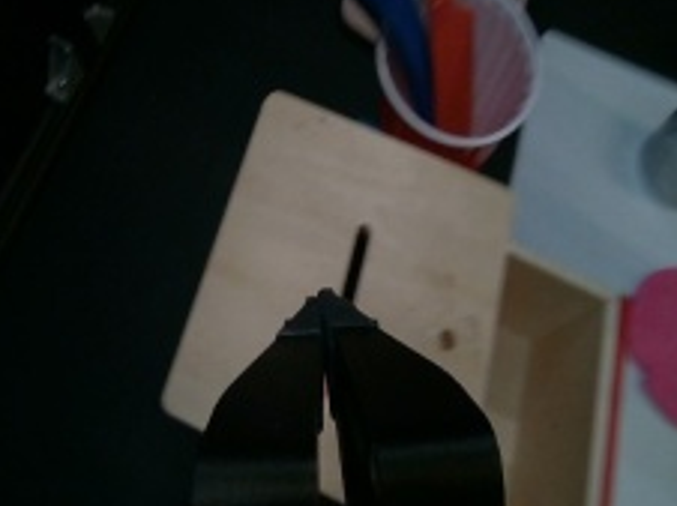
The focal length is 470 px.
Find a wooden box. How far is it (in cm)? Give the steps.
Pixel: (292, 190)
Edge pixels: (212, 250), (606, 393)
Apparent size = sqrt((606 - 212)^2 + (393 - 250)^2) = 419 px
True size: about 22.2 cm
Depth = focal length * true size / apparent size = 470 * 22.2 / 419 = 24.9 cm
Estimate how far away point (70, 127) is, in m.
0.40
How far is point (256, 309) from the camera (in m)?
0.24
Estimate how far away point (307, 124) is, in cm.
27.0
